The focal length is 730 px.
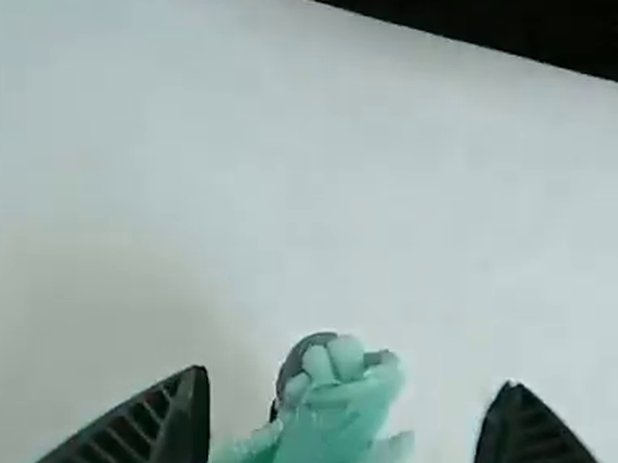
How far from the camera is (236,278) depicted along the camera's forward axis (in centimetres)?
38.0

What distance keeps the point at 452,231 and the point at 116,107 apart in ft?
0.675

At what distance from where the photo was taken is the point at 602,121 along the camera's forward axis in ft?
1.374

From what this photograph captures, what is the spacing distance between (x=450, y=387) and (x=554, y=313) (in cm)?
6.4

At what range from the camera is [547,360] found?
35.8 centimetres

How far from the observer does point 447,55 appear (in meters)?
0.441

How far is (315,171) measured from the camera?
40.8 cm

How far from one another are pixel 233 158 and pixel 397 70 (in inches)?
4.32

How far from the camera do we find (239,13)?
460 millimetres

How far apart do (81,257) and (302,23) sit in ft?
0.644

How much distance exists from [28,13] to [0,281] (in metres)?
0.189

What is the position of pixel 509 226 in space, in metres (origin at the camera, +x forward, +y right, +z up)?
(0.390, 0.101, 0.002)

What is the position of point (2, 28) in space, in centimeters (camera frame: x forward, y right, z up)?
(45.9, -19.6, 13.1)

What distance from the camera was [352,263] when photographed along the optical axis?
383 mm

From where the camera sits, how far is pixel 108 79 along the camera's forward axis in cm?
43.9

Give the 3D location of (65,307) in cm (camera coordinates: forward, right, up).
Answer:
(37.2, -12.7, -4.0)

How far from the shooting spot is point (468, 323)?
14.41 inches

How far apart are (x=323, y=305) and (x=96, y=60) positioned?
0.213m
